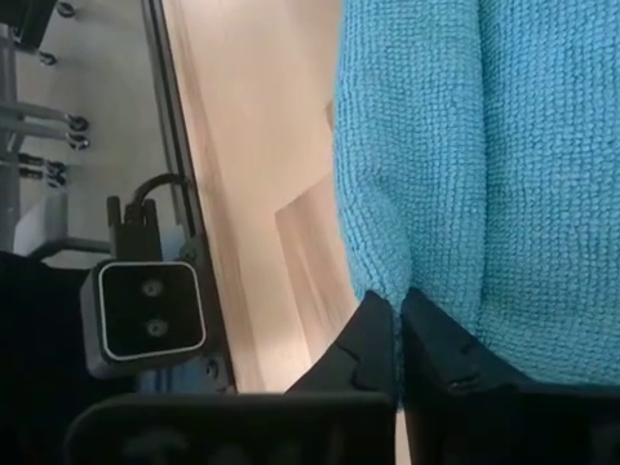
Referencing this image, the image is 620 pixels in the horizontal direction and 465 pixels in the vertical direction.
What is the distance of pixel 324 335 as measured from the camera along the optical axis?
6.09 inches

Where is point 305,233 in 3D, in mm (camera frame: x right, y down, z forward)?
(-1, 0, 165)

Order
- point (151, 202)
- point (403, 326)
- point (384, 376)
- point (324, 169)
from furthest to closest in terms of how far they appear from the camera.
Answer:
point (151, 202) → point (324, 169) → point (403, 326) → point (384, 376)

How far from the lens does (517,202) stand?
0.11 meters

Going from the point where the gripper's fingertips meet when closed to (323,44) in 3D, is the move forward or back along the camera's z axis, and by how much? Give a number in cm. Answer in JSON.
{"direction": "forward", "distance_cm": 5.5}

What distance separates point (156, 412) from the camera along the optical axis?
0.120ft

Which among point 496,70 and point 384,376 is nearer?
point 384,376

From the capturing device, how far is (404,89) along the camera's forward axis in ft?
0.39

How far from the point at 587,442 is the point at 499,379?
0.03m

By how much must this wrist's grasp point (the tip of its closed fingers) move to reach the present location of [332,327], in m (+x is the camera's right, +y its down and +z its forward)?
(-0.011, 0.015, 0.044)

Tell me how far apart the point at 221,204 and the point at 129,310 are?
0.209 ft

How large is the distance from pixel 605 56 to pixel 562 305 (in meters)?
0.06

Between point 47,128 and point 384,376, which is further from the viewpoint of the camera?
point 47,128

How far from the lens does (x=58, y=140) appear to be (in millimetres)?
2607

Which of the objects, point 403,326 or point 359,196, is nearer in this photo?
point 403,326

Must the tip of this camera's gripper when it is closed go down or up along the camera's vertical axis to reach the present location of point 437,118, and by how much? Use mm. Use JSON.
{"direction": "up", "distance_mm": 51}

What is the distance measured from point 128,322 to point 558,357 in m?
0.16

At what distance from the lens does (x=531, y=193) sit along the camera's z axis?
0.11 meters

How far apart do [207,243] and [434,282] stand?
5.51 inches

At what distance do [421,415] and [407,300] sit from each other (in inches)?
1.15

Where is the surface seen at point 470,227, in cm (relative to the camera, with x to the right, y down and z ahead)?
(4.3, -0.1, 11.0)

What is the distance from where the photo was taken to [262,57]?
0.630ft

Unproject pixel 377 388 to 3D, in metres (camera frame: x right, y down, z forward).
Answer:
(0.010, 0.022, 0.059)

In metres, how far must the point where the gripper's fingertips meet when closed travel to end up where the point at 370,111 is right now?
0.05

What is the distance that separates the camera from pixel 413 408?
7.9cm

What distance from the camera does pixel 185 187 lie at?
0.789 ft

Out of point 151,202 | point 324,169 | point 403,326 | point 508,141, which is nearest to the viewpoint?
point 403,326
